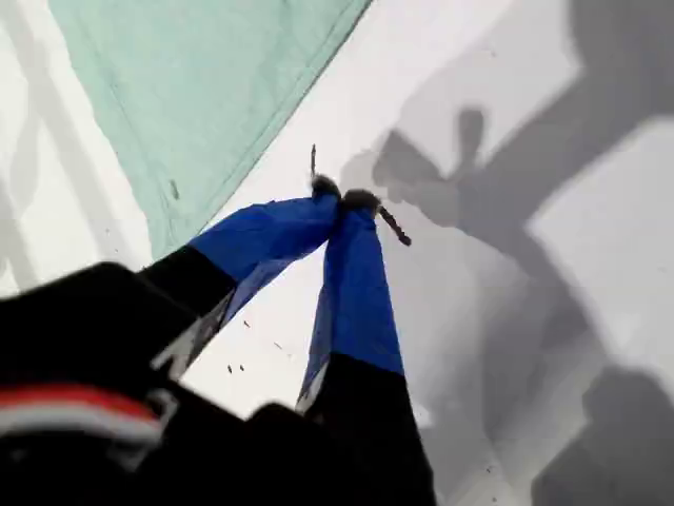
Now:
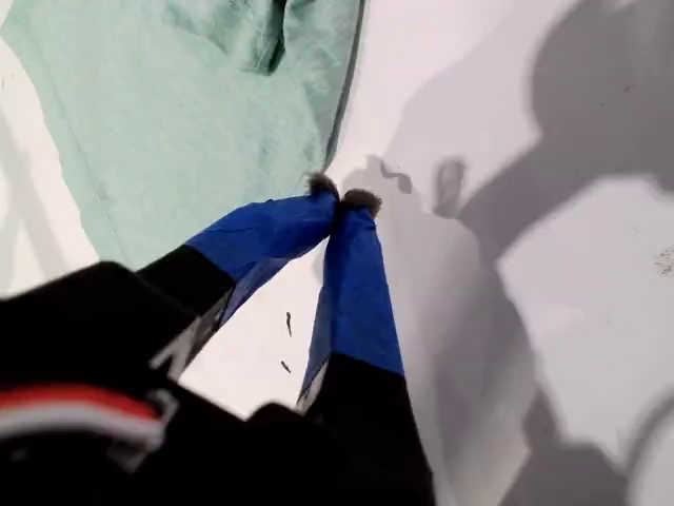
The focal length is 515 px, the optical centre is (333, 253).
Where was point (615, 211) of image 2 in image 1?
out of view
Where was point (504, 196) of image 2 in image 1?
[616, 64]
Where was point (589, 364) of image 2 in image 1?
out of view
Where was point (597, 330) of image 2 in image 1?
out of view
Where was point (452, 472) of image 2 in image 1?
[512, 411]
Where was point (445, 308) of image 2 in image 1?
[516, 220]
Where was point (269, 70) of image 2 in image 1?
out of view
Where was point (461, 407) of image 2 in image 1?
[529, 340]
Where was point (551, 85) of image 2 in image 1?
out of view
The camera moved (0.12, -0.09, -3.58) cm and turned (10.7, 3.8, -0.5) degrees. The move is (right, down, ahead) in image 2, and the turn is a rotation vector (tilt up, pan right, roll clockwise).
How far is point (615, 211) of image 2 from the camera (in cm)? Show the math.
Same point in image 1: out of view, so can't triangulate
Depth ≈ 13.8 cm
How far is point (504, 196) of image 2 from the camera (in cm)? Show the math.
Same point in image 1: (616, 64)
Lens distortion: small
With the camera's turn undone = (616, 64) rotated by (-10.7, -3.8, 0.5) degrees = (562, 174)
Disparity in x = 562 - 504 = 58 px
Pixels from centre = 562 - 333 = 229 px
Depth = (focal length × move right - pixels from centre × move ahead) / disparity = (515 × 0.12 - 229 × (-3.58)) / 58 = (61.8 - (-819.82)) / 58 = 881.62 / 58 = 15.2 cm
